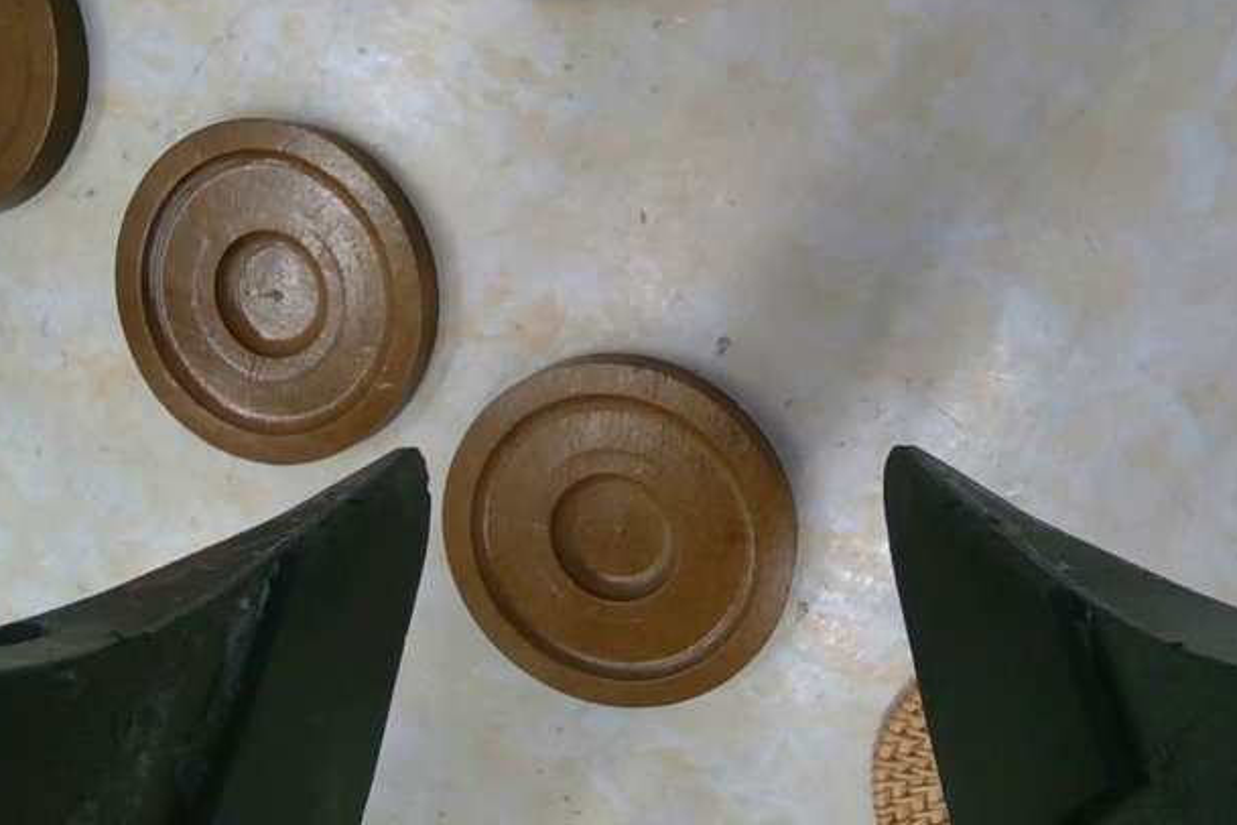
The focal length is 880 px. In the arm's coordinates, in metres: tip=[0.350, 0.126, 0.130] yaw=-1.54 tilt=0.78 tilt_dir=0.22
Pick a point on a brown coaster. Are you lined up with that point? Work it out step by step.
Brown coaster: at (622, 521)
Where the gripper would land if it went straight down: (734, 371)
Gap right in the image ≈ -0.033 m
Gap up in the image ≈ -0.046 m
Image right, in the arm's axes = (cos(yaw), sin(yaw)) = (cos(-1.54), sin(-1.54)) = (0.031, -1.000)
Image up, in the arm's axes = (-sin(yaw), cos(yaw)) = (1.000, 0.031)
Move = gap right × image right + gap up × image up = -0.033 × (0.031, -1.000) + (-0.046) × (1.000, 0.031) = (-0.047, 0.032) m
New position = tip + move = (0.350, 0.126) + (-0.047, 0.032) = (0.303, 0.158) m
Distance to move = √((-0.047)² + 0.032²) = 0.057 m
Lined up (within 0.02 m)? 0.057 ≥ 0.02, so no
